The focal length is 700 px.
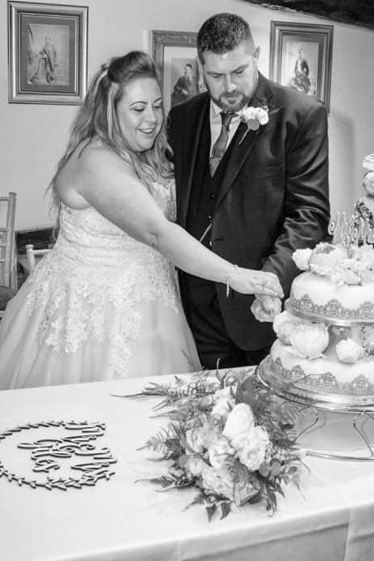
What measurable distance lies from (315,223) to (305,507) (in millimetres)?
1386

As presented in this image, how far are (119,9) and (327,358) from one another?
3.75 meters

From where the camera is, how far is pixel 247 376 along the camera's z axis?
2.02 meters

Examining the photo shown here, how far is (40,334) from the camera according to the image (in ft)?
8.33

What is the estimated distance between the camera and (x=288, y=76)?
5352mm

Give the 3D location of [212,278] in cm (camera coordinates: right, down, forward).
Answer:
(8, -1, 222)

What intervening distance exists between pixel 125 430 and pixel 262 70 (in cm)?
406

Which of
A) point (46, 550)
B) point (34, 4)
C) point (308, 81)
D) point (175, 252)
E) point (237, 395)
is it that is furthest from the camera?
point (308, 81)

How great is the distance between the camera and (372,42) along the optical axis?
221 inches

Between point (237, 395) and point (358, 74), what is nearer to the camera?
point (237, 395)

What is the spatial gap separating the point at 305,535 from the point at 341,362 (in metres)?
0.43

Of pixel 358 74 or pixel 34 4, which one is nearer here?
pixel 34 4

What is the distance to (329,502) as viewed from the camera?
1.47m

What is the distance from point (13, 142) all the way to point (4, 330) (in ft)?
7.76

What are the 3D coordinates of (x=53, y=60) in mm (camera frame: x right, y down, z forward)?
(-898, -1474, 4631)

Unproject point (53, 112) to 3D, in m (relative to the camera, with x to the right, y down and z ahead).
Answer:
(-0.92, -1.15, 4.75)

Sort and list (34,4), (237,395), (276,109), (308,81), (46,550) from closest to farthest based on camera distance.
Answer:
1. (46,550)
2. (237,395)
3. (276,109)
4. (34,4)
5. (308,81)

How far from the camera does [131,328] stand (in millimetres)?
2445

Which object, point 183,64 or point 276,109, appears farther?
point 183,64

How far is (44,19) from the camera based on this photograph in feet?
14.9

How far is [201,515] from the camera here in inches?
55.1

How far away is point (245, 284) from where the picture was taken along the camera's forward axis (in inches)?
83.7

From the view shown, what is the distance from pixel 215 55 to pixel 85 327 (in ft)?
3.66
